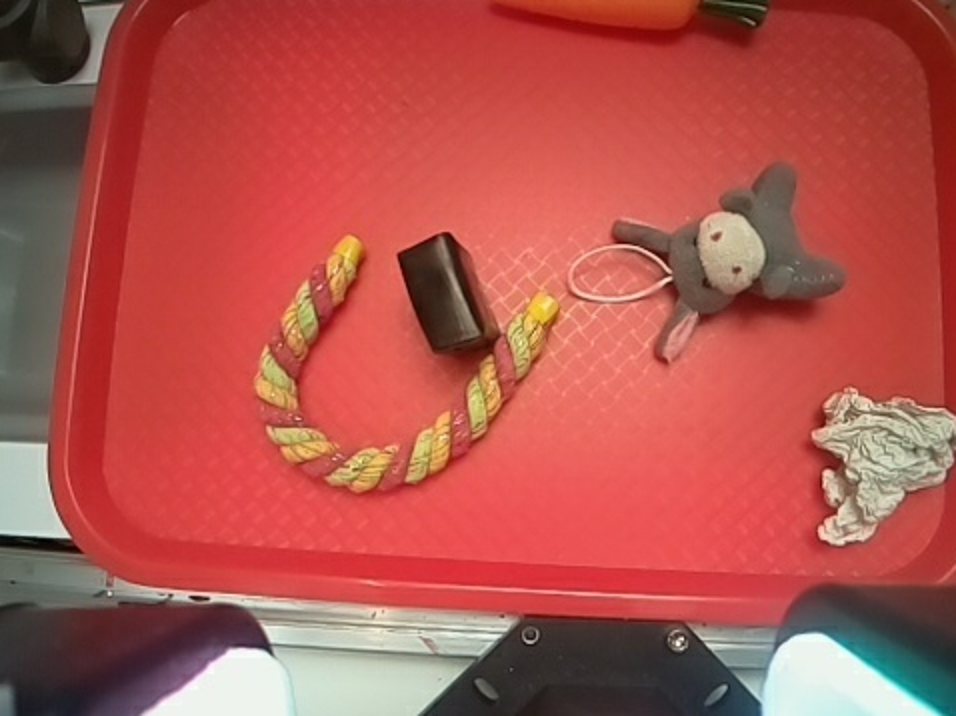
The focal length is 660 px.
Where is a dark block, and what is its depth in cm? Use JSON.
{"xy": [447, 293], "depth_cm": 25.3}
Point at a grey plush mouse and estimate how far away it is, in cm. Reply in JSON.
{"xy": [737, 255], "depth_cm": 25.2}
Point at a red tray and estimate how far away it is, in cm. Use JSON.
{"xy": [497, 561], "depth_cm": 27.6}
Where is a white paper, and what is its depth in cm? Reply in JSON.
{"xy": [881, 453], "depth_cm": 25.7}
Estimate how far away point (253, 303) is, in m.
0.292
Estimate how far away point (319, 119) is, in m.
0.299
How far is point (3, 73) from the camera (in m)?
0.315
